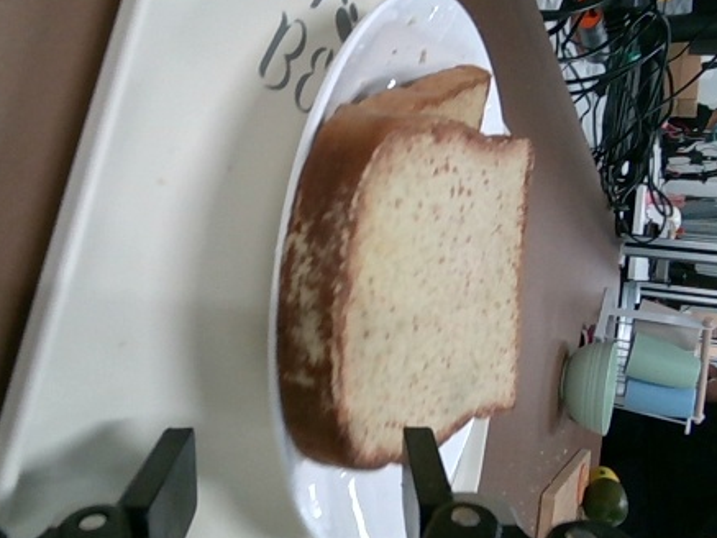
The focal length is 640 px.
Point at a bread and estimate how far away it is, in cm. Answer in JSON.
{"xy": [404, 240], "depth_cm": 18.3}
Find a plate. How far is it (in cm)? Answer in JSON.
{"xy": [419, 35], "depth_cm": 25.1}
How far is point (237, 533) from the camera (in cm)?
21.7
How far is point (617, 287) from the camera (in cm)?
136.1
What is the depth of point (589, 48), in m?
0.72
